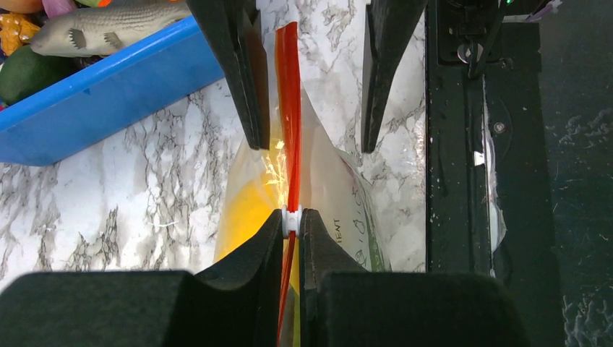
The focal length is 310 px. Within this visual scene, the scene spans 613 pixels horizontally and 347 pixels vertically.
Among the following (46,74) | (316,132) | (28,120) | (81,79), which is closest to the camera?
(316,132)

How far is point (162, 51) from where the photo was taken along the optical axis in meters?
0.311

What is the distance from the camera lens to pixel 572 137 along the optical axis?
33.8 cm

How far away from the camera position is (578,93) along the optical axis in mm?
348

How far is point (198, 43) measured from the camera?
32.7cm

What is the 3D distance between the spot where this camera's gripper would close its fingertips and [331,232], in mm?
21

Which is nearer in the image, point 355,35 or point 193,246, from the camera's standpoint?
point 193,246

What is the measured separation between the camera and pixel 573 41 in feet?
1.186

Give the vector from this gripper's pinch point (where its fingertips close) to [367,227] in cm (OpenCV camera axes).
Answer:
(4.1, 1.1, 3.4)

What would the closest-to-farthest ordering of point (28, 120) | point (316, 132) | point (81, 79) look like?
1. point (316, 132)
2. point (81, 79)
3. point (28, 120)

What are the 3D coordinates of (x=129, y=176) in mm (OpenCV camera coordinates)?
(-232, -1, 402)

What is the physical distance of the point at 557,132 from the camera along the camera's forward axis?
34.1 centimetres

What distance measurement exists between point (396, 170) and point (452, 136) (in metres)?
0.075

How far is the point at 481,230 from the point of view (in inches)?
13.00

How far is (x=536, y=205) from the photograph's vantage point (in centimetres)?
32.7

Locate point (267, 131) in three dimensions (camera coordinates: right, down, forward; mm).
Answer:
(-20, -22, 149)

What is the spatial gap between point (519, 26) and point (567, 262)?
0.274 meters

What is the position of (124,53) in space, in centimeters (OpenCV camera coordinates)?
(-17.3, -11.6, 29.0)

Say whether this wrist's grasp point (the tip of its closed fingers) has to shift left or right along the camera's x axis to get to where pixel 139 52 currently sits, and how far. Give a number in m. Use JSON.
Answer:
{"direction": "left", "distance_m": 0.152}

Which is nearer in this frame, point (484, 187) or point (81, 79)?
point (81, 79)

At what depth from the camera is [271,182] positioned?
0.518 ft

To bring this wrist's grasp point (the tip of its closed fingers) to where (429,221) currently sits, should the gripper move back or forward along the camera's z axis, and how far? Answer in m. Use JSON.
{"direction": "forward", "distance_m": 0.192}

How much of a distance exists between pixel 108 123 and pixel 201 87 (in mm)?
122

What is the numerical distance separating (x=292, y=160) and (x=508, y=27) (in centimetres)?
37.8

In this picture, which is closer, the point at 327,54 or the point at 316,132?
the point at 316,132

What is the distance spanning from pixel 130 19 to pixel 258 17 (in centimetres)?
29.2

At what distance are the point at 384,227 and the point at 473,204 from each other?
9.9 centimetres
